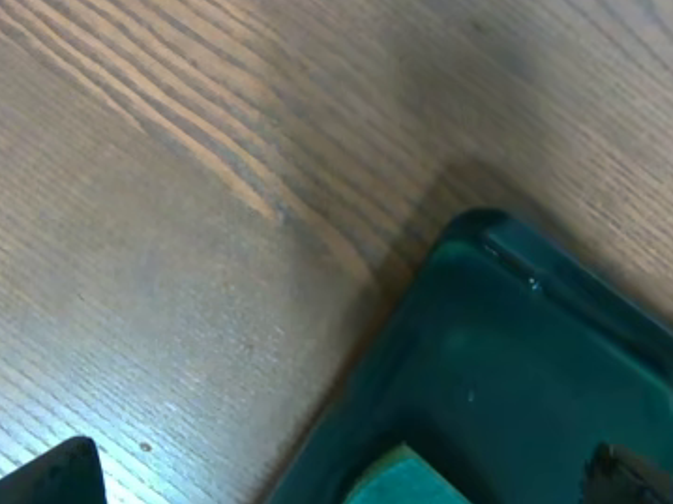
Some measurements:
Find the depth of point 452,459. ~28.8 cm
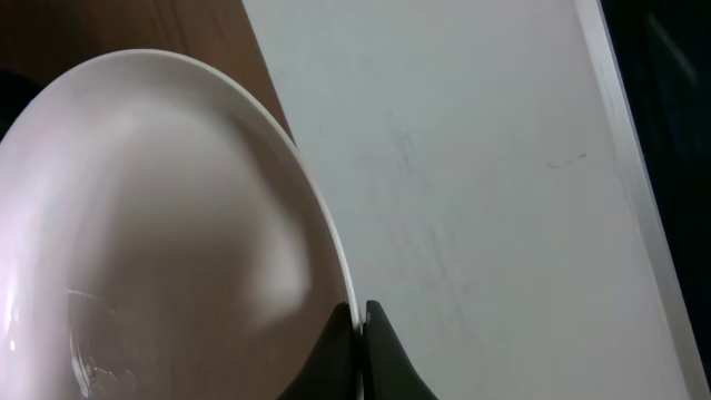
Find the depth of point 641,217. ~37.8 cm
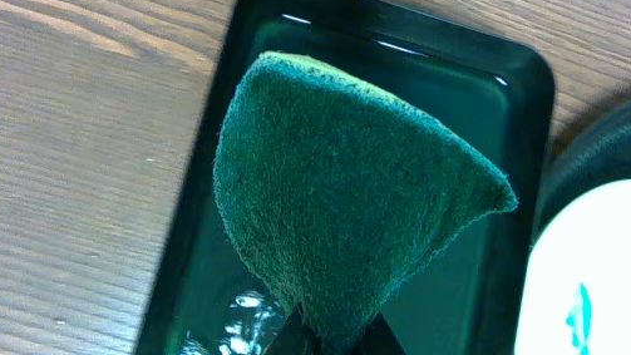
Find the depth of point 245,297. ~23.0 cm
